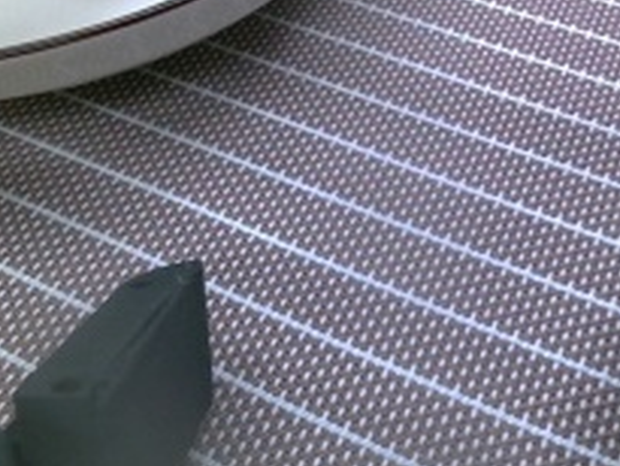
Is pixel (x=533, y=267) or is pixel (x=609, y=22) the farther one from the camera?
pixel (x=609, y=22)
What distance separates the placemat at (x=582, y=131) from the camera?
128 millimeters
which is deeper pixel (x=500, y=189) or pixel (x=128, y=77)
pixel (x=128, y=77)
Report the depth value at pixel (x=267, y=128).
135 millimeters
